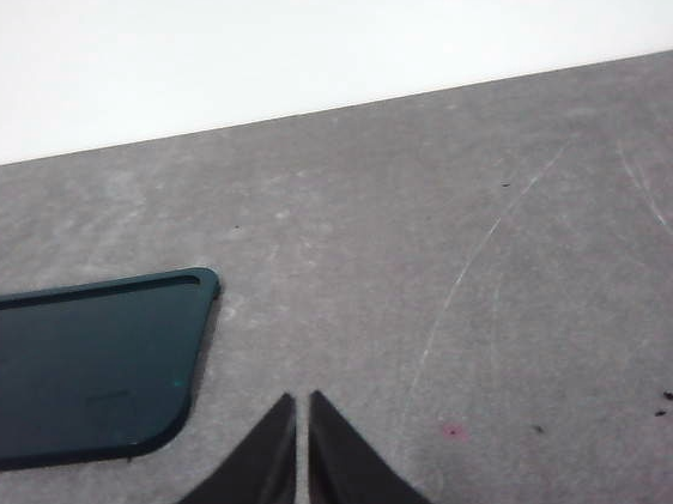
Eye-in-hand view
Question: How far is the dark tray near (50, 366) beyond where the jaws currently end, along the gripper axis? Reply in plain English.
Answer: The forward offset of the dark tray near (50, 366) from the gripper's fingertips along the gripper's pointing direction is 0.193 m.

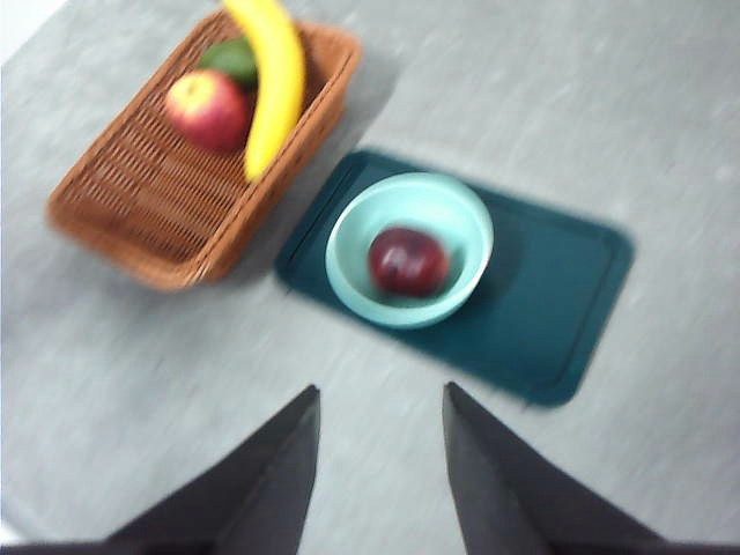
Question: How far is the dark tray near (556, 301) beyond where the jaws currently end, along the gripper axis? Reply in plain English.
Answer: The forward offset of the dark tray near (556, 301) from the gripper's fingertips along the gripper's pointing direction is 0.261 m.

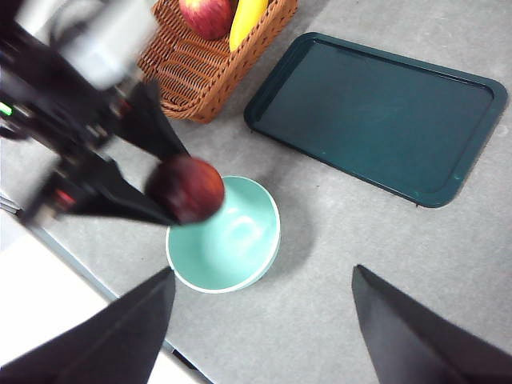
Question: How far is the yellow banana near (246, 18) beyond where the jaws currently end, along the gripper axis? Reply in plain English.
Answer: The forward offset of the yellow banana near (246, 18) from the gripper's fingertips along the gripper's pointing direction is 0.415 m.

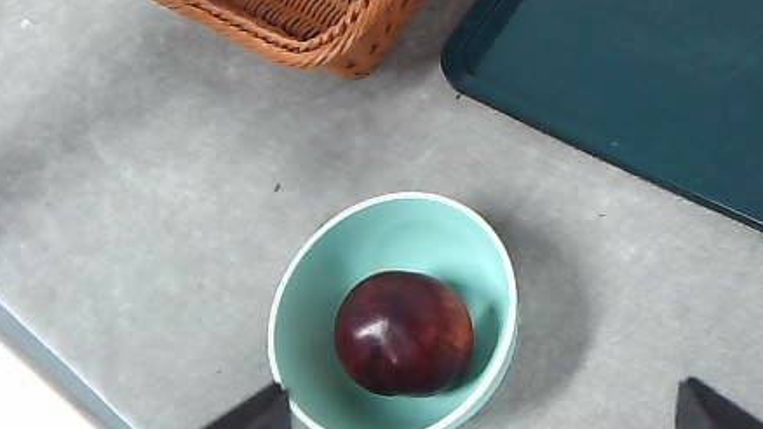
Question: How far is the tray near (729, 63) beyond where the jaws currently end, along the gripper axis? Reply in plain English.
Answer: The forward offset of the tray near (729, 63) from the gripper's fingertips along the gripper's pointing direction is 0.314 m.

